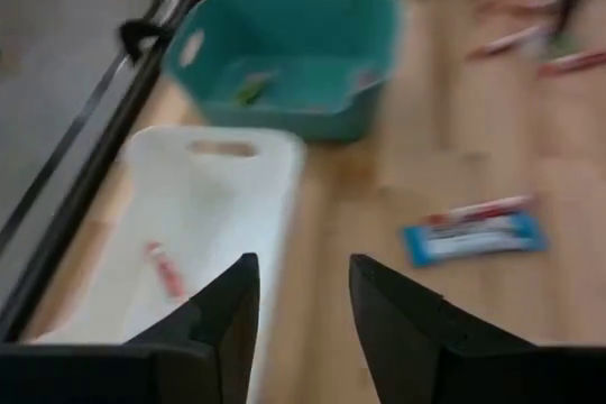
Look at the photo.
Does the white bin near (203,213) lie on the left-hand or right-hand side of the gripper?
Left.

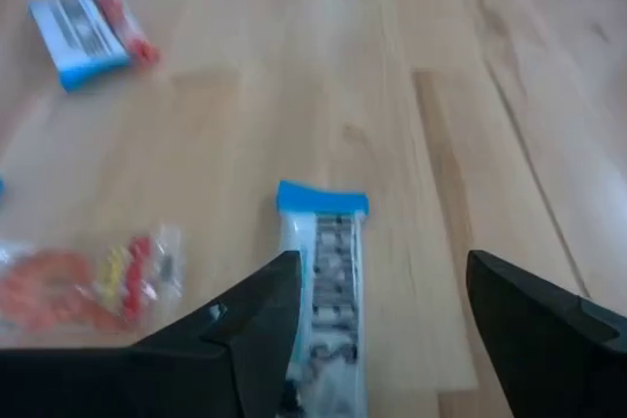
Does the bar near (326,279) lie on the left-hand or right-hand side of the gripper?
Left.

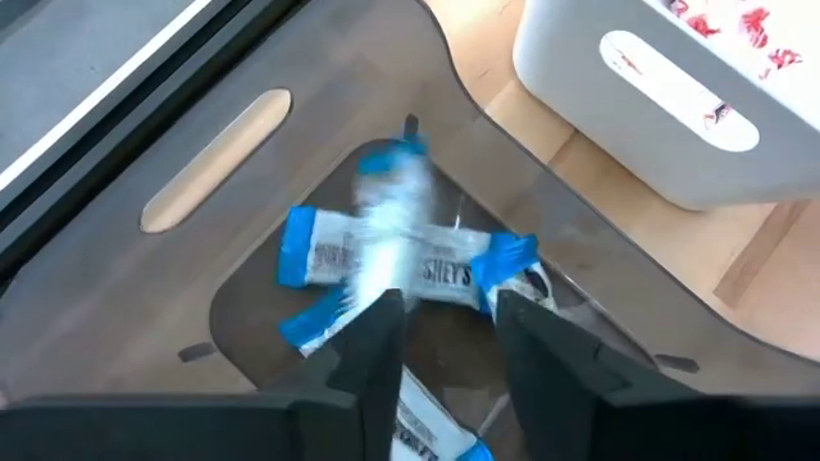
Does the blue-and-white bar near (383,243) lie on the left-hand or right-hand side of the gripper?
Left.

